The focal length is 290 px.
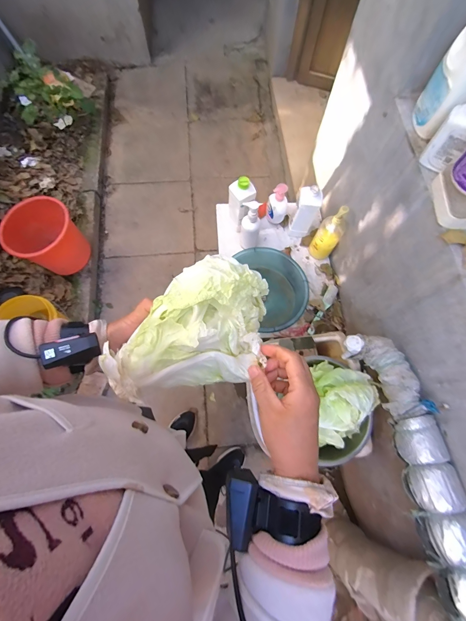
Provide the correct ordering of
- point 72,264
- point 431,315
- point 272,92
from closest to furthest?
point 431,315 < point 72,264 < point 272,92

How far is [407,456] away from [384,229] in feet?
1.85

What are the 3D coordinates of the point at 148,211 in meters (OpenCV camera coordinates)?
(-0.487, -0.572, 1.657)

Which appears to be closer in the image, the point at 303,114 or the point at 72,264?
the point at 72,264

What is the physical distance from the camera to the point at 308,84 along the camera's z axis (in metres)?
1.81

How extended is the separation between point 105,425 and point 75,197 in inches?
63.46

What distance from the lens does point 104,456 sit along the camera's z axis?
0.26m

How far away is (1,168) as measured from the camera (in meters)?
1.53

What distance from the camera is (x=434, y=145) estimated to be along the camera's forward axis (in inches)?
23.73

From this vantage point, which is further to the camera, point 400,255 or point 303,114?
point 303,114

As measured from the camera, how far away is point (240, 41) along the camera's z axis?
1.94 m

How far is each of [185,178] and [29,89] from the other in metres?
0.83

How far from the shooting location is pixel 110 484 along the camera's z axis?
24.3 cm

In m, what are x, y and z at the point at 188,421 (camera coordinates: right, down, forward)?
(-0.195, 0.490, 1.241)

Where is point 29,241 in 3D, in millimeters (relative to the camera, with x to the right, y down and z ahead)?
(-961, -324, 1349)

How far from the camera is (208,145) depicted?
176.8 cm

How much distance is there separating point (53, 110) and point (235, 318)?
1.94 meters

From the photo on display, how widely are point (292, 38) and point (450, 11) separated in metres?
1.46

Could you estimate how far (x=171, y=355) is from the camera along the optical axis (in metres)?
0.35

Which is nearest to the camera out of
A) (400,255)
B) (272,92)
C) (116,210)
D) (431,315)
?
(431,315)

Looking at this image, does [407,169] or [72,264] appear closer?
[407,169]

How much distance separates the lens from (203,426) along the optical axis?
126.0 centimetres

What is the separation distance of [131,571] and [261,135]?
2.06 m
